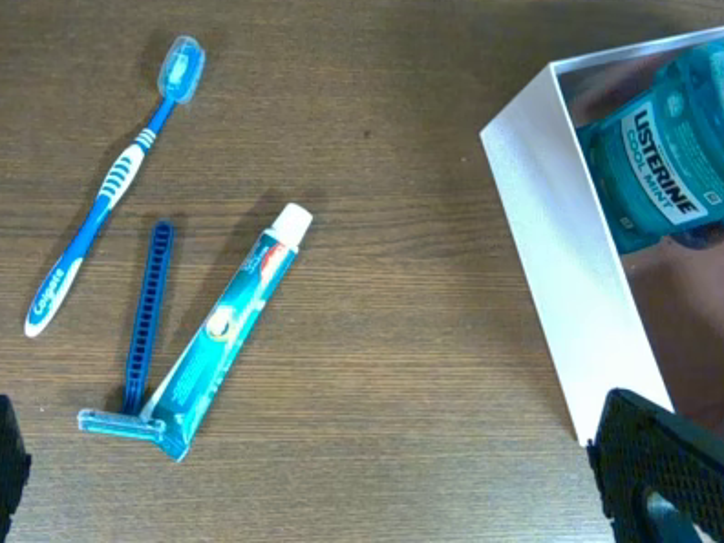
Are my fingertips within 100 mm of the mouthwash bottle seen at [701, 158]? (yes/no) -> No
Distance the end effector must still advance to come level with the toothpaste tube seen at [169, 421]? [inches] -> Approximately 6.1 in
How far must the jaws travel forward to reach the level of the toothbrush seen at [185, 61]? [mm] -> Approximately 271 mm
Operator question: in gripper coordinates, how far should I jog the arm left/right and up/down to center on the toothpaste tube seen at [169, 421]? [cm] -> Left 7.3 cm and down 15.6 cm
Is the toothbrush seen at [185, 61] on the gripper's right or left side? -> Left
